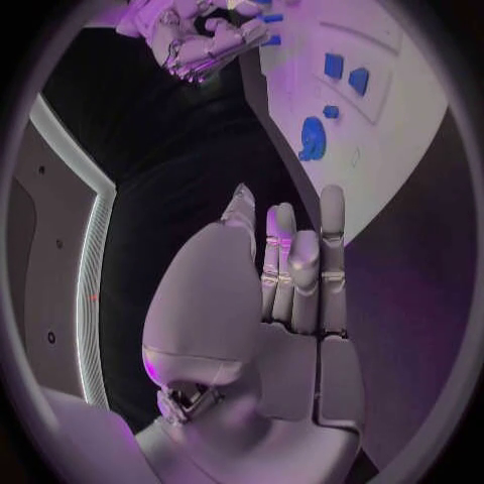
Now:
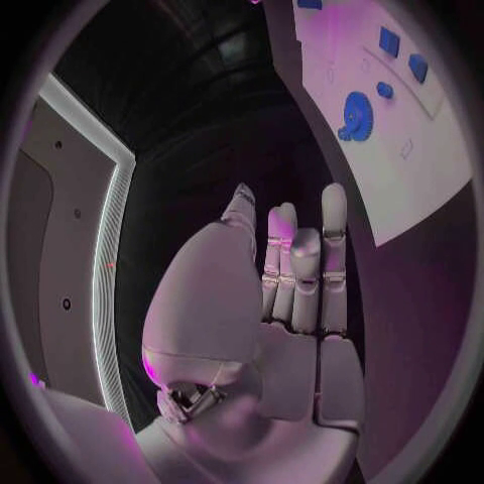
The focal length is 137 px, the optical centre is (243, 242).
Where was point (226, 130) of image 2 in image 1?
[203, 159]
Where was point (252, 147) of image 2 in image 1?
[228, 174]
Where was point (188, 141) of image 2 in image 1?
[167, 171]
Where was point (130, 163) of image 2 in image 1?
[111, 193]
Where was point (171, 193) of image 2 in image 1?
[152, 222]
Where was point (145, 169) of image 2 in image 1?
[126, 199]
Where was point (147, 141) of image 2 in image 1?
[128, 171]
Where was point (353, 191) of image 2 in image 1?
[316, 203]
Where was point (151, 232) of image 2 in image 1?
[134, 262]
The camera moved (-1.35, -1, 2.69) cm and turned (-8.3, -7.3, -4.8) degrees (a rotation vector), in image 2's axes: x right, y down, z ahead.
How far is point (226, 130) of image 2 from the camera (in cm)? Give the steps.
In image 1: (203, 159)
Lens distortion: too large to triangulate
Depth by eye ≈ 75.9 cm
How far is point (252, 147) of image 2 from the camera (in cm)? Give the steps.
In image 1: (228, 174)
Lens distortion: too large to triangulate
Depth by eye ≈ 65.9 cm
